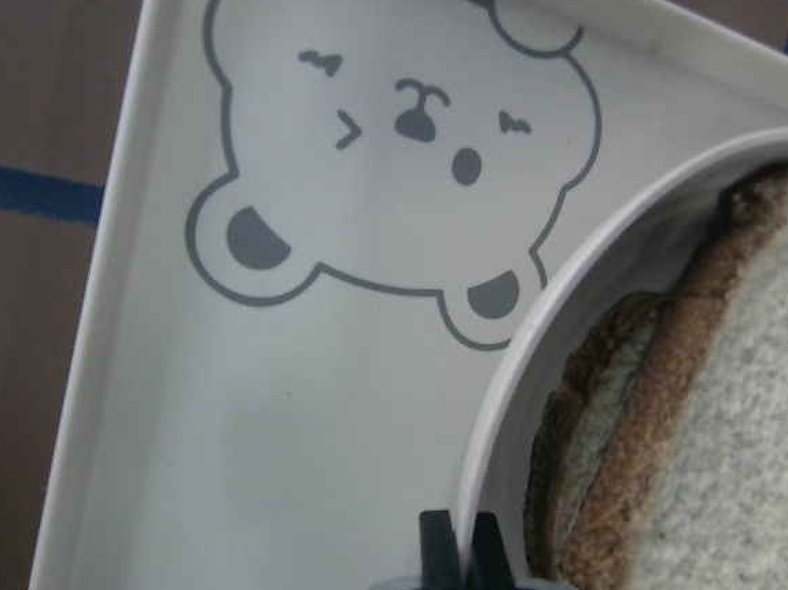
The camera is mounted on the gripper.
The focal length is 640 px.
**Distance and direction, both horizontal and vertical, from the gripper's aim to the bread at 702,509?
A: 7.2 cm to the left / 0.3 cm up
B: 7.2 cm to the right / 0.3 cm up**
B

**Robot self-check: advance 1 cm in gripper direction; still short of the bread at 702,509?
A: No
B: Yes**
B

